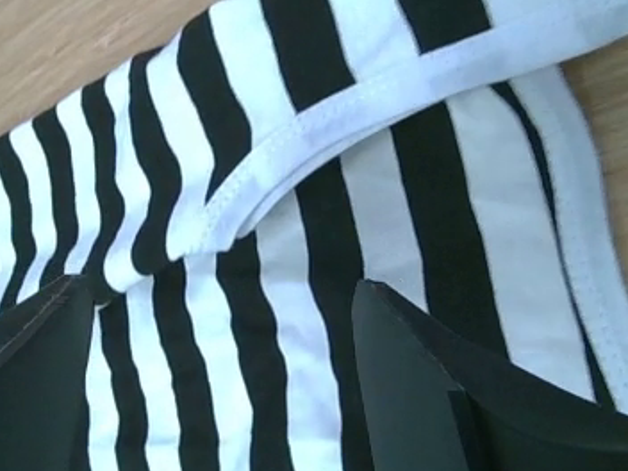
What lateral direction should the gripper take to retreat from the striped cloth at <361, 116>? left
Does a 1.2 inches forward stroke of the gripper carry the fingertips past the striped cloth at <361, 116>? No
